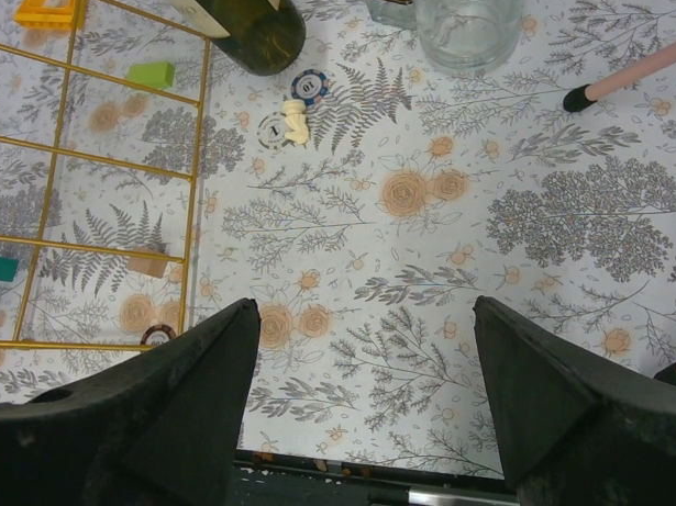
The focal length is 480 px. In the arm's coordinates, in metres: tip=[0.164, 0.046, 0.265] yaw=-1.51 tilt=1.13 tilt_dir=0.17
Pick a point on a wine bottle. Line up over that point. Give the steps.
Wine bottle: at (239, 11)
Going straight down, the gripper lands at: (441, 344)
Error right in the image ≈ -0.133 m
Error up in the image ≈ 0.247 m
Image right, in the arm's axes = (cos(yaw), sin(yaw)) = (cos(-1.51), sin(-1.51)) = (0.061, -0.998)
Image up, in the arm's axes = (-sin(yaw), cos(yaw)) = (0.998, 0.061)
Move = error right × image right + error up × image up = -0.133 × (0.061, -0.998) + 0.247 × (0.998, 0.061) = (0.238, 0.148) m
New position = tip + move = (0.164, 0.046) + (0.238, 0.148) = (0.402, 0.194) m
Length of the move = √(0.238² + 0.148²) = 0.280 m
Lined up to begin with (within 0.02 m)? 0.280 ≥ 0.02, so no
